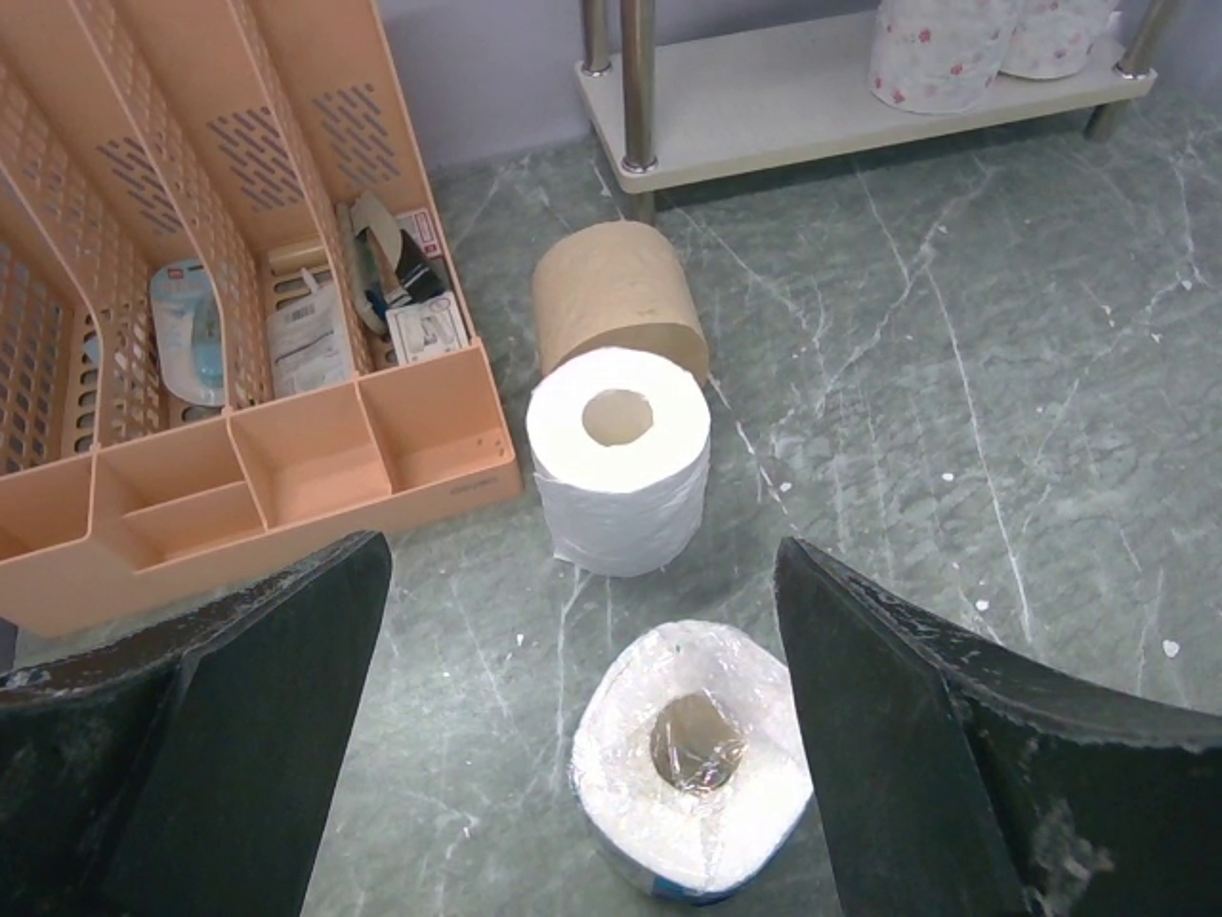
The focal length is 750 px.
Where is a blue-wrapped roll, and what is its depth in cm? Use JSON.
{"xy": [692, 774], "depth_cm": 31.1}
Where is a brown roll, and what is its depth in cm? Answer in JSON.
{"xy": [615, 295], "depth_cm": 48.1}
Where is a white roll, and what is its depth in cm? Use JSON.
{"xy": [615, 461], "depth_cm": 41.2}
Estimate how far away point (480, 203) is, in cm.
70.8
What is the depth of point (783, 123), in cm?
64.8
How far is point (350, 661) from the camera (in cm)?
13.4
